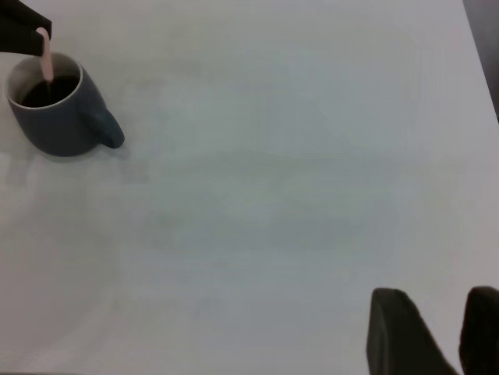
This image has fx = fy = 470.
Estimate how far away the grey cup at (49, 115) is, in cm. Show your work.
Real size ≈ 9.8 cm
Edge pixels: (23, 131), (97, 88)
Size in pixels = √((97 − 23)² + (131 − 88)²) = 86 px
Distance = focal length × real size / size in pixels = 470 × 9.8 / 86 = 53.6 cm
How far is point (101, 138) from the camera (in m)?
0.556
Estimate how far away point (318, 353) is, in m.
0.462
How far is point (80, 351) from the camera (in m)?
0.458
